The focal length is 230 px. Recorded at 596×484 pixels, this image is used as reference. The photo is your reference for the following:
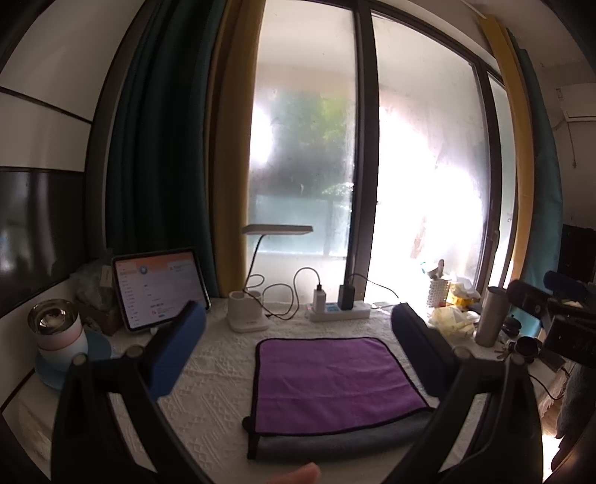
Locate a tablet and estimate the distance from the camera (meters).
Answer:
(160,288), 0.479 meters

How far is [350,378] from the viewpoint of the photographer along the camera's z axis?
0.369 metres

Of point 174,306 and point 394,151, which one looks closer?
point 174,306

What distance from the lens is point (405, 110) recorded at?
0.738 m

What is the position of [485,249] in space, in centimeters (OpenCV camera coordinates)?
(102.3, 4.2, 92.1)

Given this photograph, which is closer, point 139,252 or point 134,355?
point 134,355

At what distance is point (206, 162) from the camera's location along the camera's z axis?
53.5cm

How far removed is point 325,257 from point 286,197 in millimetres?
261

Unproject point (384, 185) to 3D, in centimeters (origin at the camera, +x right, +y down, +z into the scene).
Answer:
(32.5, -20.8, 78.2)

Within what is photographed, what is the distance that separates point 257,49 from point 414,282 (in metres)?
0.910

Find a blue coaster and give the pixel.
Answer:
(98, 349)

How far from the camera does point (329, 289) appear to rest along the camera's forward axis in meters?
0.862

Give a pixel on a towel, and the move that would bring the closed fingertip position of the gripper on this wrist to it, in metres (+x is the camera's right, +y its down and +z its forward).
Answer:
[331, 379], offset (0.066, 0.223, 0.237)

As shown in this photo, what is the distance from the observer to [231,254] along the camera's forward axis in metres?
0.619

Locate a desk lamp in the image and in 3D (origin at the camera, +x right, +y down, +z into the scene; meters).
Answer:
[275, 231], at (-0.038, -0.020, 0.420)

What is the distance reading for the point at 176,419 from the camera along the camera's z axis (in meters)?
0.226

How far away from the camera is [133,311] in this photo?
0.404 meters

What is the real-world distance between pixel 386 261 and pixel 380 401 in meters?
0.610

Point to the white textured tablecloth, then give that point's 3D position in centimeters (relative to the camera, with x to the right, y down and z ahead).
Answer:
(216, 391), at (-13.6, 25.4, 31.1)

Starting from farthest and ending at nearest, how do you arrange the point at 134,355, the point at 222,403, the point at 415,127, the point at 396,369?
the point at 415,127 → the point at 396,369 → the point at 222,403 → the point at 134,355

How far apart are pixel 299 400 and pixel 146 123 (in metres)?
0.753

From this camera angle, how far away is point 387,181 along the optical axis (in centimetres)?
78.1
